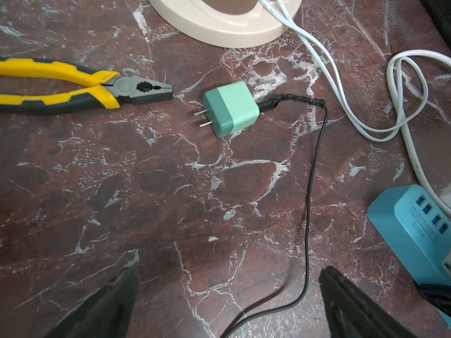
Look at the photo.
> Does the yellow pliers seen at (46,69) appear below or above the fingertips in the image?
above
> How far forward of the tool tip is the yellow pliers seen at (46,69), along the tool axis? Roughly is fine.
around 5 inches
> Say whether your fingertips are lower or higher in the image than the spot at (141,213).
lower
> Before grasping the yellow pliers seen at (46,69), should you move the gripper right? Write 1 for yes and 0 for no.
0
